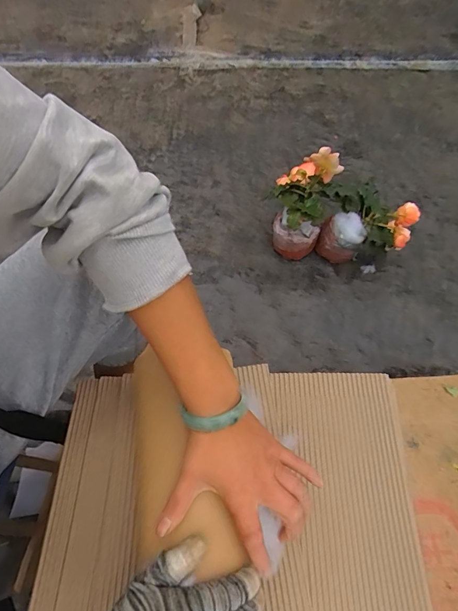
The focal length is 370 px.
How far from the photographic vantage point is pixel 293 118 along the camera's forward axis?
3.726 feet

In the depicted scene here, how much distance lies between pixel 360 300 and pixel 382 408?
42.2 cm

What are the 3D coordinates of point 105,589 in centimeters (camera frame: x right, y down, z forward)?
(-12.6, 29.2, 36.7)

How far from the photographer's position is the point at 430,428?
1.468 ft

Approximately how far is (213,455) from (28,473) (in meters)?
0.527

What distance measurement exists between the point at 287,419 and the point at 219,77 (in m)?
1.180

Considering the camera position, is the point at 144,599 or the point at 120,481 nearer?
the point at 144,599

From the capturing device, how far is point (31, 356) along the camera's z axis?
38.0 centimetres

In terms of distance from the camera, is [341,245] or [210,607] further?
[341,245]

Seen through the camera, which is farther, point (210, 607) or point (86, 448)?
point (86, 448)

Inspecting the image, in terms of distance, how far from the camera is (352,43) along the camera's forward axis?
54.04 inches

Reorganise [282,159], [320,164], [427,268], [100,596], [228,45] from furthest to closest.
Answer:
[228,45]
[282,159]
[427,268]
[320,164]
[100,596]

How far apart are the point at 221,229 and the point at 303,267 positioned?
0.748 feet

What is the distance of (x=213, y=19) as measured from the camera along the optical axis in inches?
54.56

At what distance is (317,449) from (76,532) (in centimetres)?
29.0

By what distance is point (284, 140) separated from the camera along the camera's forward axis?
110.0cm

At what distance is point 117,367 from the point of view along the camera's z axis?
0.505 metres

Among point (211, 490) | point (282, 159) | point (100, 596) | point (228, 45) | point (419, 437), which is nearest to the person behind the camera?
point (211, 490)

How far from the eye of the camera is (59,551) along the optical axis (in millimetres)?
396

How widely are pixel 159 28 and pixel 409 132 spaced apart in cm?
90.0

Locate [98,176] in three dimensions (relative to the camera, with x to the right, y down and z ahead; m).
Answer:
(-0.078, -0.076, 0.228)

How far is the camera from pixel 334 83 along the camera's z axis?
1.245 metres

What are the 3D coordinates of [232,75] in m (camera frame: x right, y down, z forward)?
(0.011, -0.731, 1.234)
